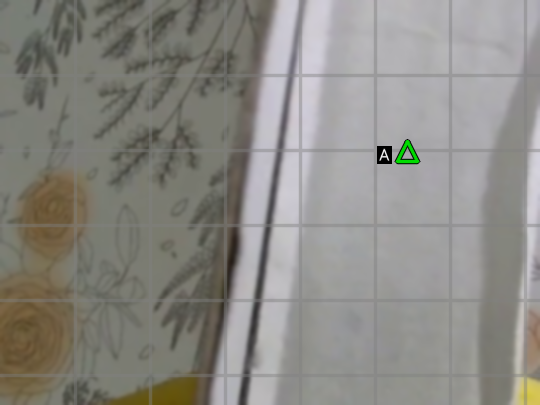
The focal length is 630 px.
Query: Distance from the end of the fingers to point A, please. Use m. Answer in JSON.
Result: {"result_m": 0.048}
